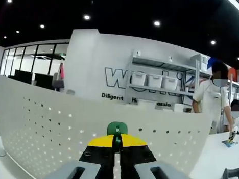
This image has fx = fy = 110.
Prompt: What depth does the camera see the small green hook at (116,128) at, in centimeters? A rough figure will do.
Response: Estimated at 13 centimeters.

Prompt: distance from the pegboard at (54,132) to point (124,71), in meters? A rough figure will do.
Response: Around 2.45 meters, point to point.

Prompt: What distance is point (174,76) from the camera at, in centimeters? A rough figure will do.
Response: The camera is 252 centimeters from point (174,76).

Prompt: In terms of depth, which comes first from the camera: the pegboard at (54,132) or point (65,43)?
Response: The pegboard at (54,132) is the nearer one.

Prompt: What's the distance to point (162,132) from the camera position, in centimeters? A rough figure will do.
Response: It's about 17 centimeters away.

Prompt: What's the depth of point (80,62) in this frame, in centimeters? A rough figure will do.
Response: 243 centimeters.

